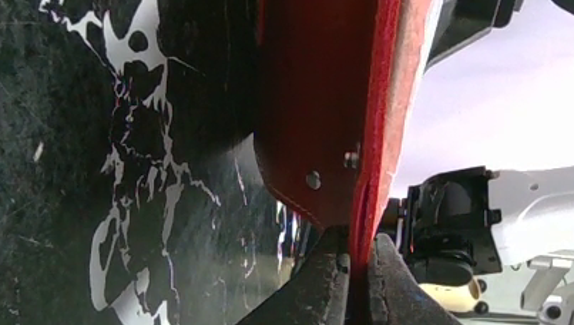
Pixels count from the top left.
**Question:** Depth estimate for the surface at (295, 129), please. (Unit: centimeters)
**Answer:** Close to 19.0 cm.

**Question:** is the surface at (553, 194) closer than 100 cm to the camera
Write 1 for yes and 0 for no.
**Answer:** 1

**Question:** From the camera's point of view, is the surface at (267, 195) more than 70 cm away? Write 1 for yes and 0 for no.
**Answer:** 0

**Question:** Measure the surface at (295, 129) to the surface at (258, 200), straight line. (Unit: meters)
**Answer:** That's roughly 0.100 m.

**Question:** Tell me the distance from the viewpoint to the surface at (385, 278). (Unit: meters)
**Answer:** Its depth is about 0.106 m.

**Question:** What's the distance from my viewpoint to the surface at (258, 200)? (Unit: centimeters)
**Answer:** Around 28.5 cm.

